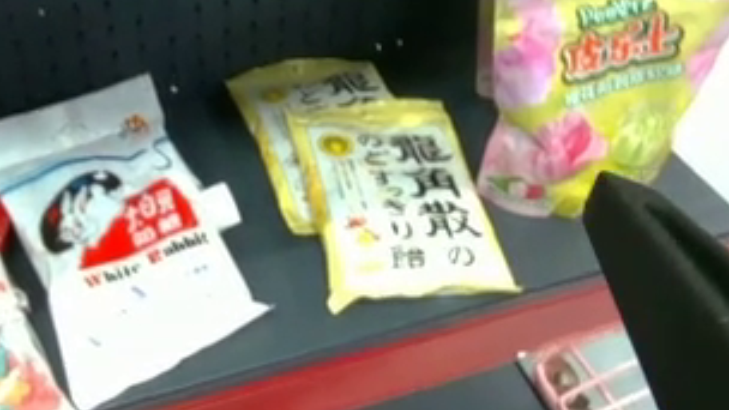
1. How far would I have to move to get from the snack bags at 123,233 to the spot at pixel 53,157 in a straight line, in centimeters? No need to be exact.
~8 centimeters
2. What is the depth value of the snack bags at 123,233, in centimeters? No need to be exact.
~50 centimeters
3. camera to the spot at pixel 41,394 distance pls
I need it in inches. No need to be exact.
~18 inches
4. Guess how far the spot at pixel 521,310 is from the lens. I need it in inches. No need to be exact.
~22 inches
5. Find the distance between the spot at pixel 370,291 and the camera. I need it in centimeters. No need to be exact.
~53 centimeters
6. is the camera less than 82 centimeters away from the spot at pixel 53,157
yes
